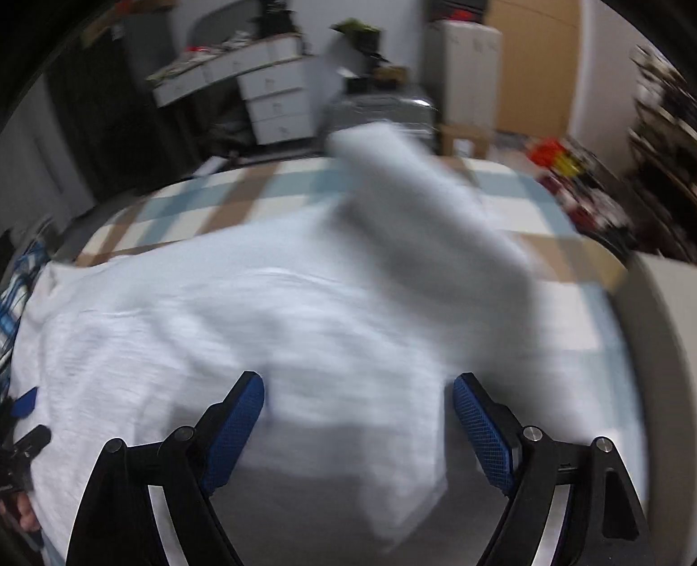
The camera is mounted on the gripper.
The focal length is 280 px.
the spot at pixel <491, 131> observed depth = 1159 mm
measured depth of the spot at pixel <316, 196> = 290 mm
the spot at pixel <158, 389> range from camera = 123 mm
